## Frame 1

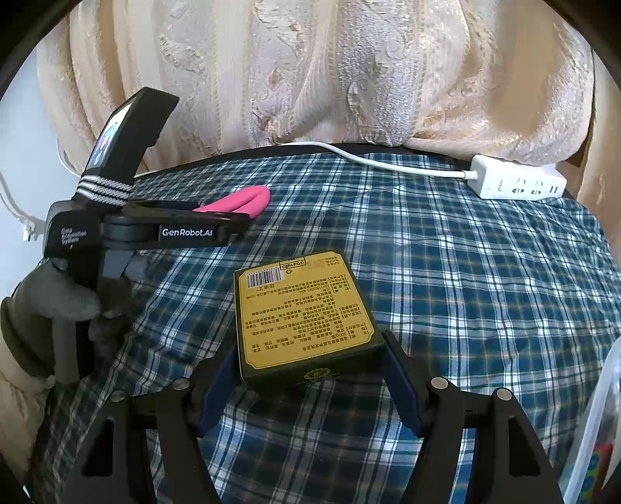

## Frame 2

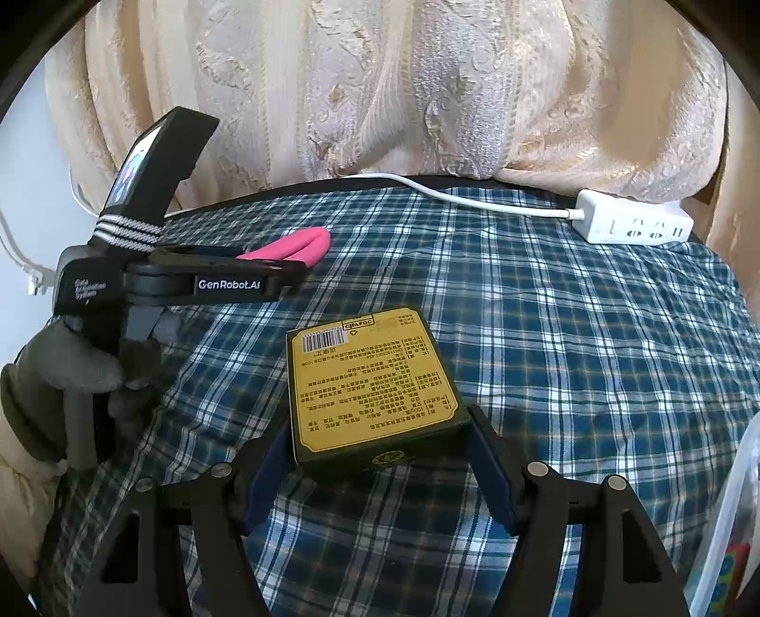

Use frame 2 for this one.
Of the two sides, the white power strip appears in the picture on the right.
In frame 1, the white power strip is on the right.
